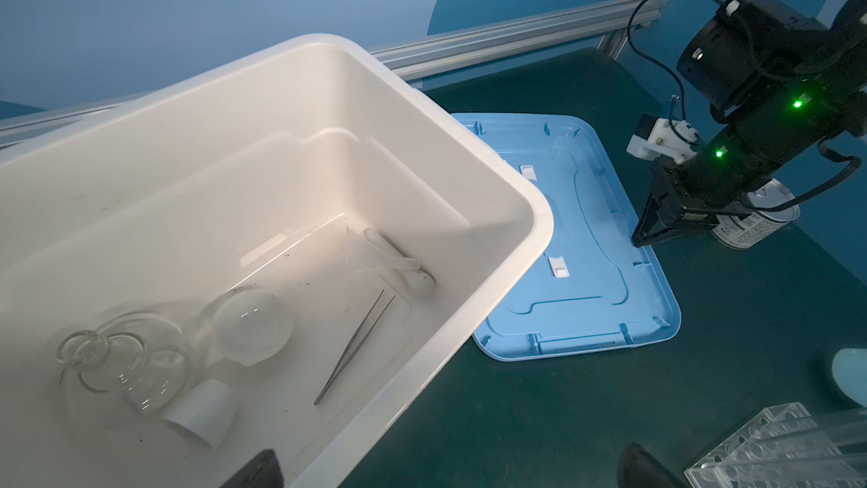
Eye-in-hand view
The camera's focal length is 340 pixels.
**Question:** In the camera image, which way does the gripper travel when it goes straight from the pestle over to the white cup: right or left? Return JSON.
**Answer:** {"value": "left"}

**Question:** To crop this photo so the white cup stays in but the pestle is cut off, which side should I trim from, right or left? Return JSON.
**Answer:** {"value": "right"}

